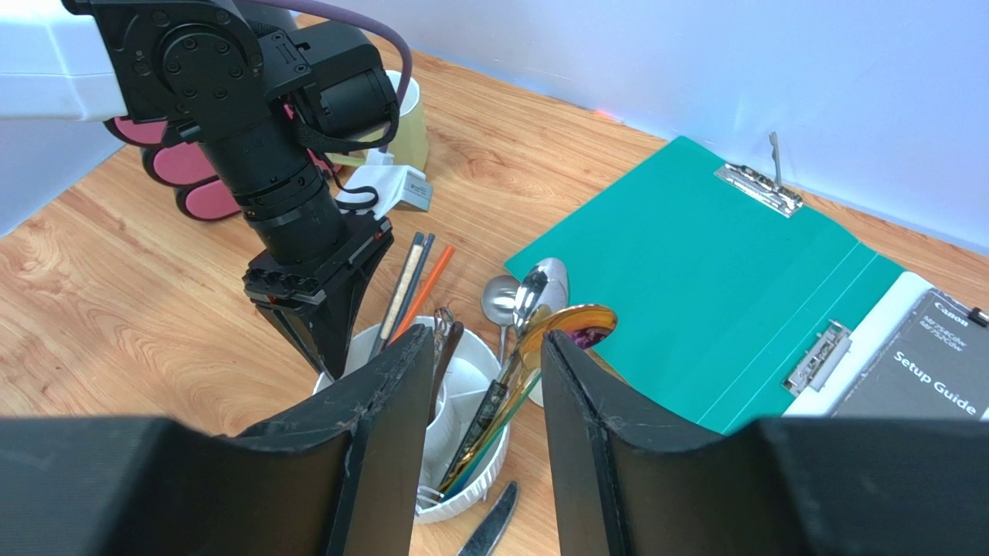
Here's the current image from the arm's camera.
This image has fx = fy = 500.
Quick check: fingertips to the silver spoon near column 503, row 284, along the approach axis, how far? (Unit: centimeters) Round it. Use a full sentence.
Along the tool axis, the silver spoon near column 503, row 284 sits beyond the tool tip by 23 centimeters.
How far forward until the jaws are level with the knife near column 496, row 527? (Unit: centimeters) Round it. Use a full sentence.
Along the tool axis, the knife near column 496, row 527 sits beyond the tool tip by 2 centimeters.
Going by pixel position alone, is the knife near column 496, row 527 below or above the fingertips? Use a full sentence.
In the 2D image, the knife near column 496, row 527 is below the fingertips.
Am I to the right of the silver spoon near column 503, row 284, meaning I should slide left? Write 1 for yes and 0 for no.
0
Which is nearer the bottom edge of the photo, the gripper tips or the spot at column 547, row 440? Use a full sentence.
The spot at column 547, row 440 is closer to the bottom edge than the gripper tips.
